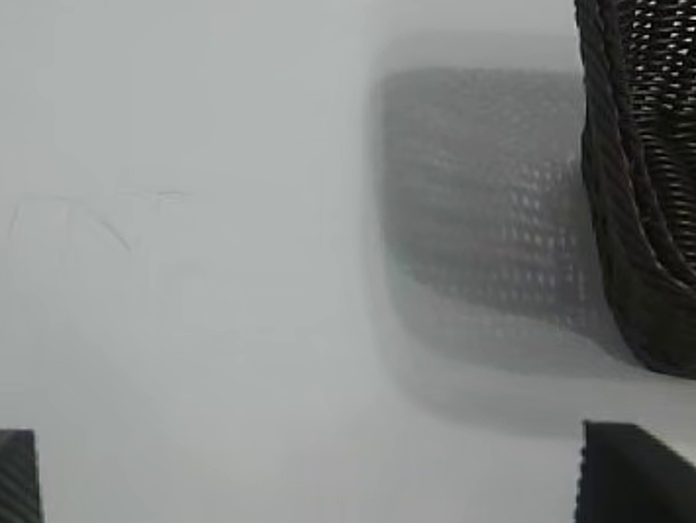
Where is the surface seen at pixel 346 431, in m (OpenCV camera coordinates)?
(-0.001, 0.066, 0.392)

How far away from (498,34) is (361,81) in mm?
87

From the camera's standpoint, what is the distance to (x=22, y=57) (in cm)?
50.7

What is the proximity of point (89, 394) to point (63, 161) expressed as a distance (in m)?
0.128

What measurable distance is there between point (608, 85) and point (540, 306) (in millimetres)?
101

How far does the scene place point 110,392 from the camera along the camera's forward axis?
392 millimetres

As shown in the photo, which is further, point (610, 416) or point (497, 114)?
point (497, 114)

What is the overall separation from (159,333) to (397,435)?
0.105 metres

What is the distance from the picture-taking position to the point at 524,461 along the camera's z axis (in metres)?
0.391

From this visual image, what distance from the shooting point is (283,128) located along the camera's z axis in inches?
19.42

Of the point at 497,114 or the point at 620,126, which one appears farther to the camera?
the point at 497,114

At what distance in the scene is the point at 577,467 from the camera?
392 mm

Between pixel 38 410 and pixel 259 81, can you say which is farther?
pixel 259 81

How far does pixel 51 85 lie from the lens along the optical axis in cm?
49.6

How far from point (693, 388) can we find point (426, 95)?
19.6 centimetres

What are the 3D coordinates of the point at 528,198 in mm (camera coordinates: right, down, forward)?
(84, -29, 477)

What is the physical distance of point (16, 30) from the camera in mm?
520

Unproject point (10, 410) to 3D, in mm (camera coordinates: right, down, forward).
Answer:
(-128, 57, 383)

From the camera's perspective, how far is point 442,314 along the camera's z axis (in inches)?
16.97

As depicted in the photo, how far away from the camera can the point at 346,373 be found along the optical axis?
408 mm

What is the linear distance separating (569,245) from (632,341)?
5.9 cm
